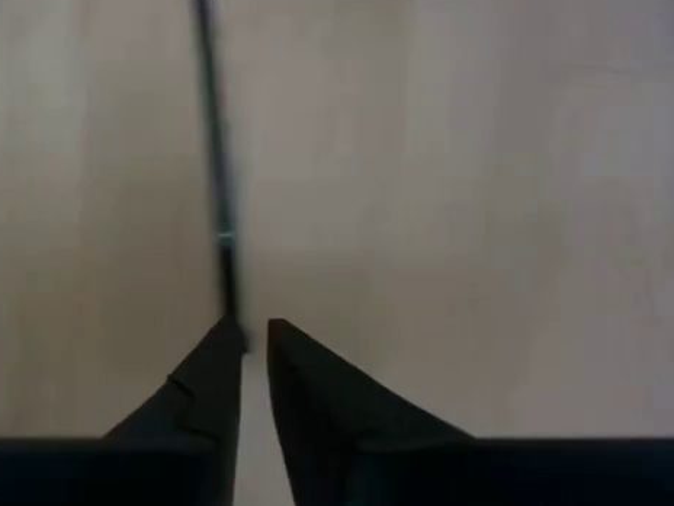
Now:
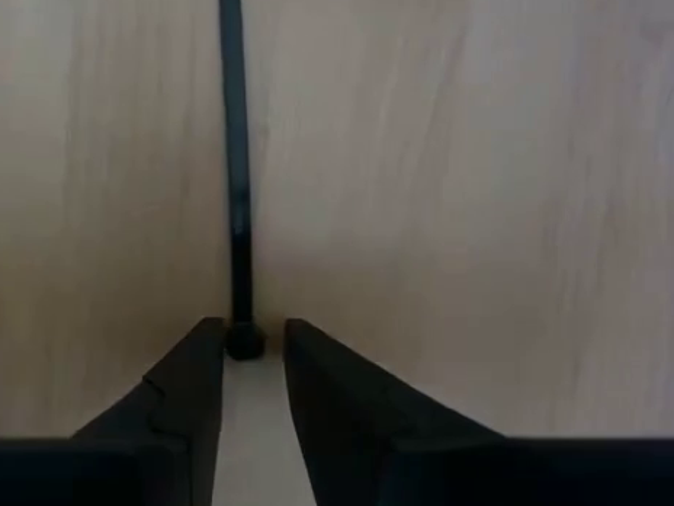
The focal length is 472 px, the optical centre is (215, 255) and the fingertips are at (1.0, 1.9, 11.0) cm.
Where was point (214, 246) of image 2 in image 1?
[206, 259]
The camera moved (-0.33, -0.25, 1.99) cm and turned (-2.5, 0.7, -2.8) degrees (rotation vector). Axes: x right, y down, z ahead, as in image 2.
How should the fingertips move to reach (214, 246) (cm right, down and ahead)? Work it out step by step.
Same point in image 1: (206, 259)
Lens distortion: small
Without the rotation = (206, 259) rotated by (2.5, -0.7, 2.8) degrees = (201, 238)
Disparity in x = 201 − 214 = -13 px
Pixels from centre = 201 − 215 = -14 px
Depth = (focal length × move right − pixels from centre × move ahead) ÷ disparity = (472 × (-0.33) − (-14) × 1.99) ÷ (-13) = (-155.76 − (-27.86)) ÷ (-13) = -127.9 ÷ (-13) = 9.8 cm
Right of the camera = (x − centre x) × depth ÷ focal length = (214 − 215) × 9.8 ÷ 472 = 0.0 cm
Down from the camera = (y − centre y) × depth ÷ focal length = (246 − 255) × 9.8 ÷ 472 = -0.2 cm
Offset = (right, down, depth) − fingertips = (0.0, -0.2, 9.8) − (1.0, 1.9, 11.0) = (-1.0, -2.1, -1.2) cm
Between the fingers? no
